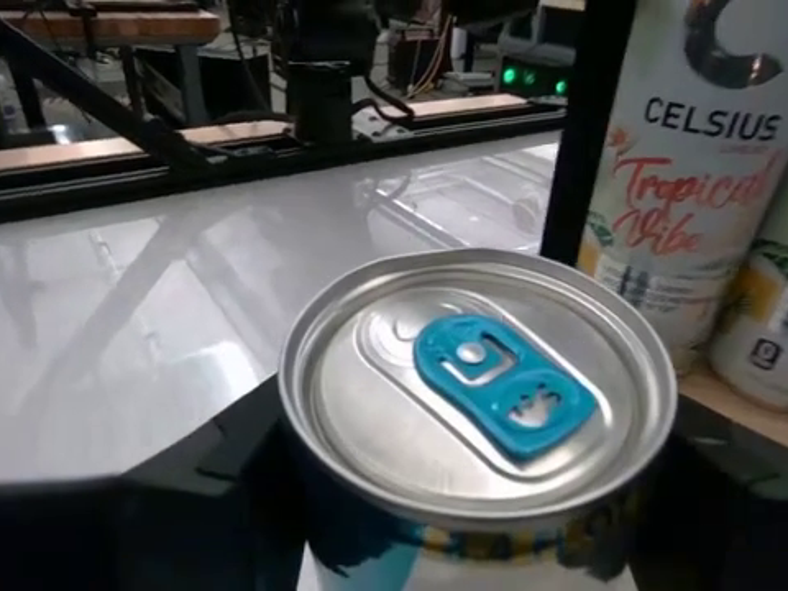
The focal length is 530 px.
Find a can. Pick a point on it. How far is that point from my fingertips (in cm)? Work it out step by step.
Where the fingertips would meet: at (460, 382), depth ≈ 10.9 cm
Can: at (478, 380), depth ≈ 6.9 cm
Forward = object depth - fingertip depth = 6.9 - 10.9 = -4.0 cm
Right of the fingertips ≈ -0.2 cm
Down from the fingertips ≈ -0.7 cm
Distance = √(forward² + right² + down²) = √((-4.0)² + (-0.2)² + (-0.7)²) = 4.1 cm
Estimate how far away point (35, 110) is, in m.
2.416
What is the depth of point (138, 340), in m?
0.274
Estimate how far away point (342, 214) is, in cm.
42.0
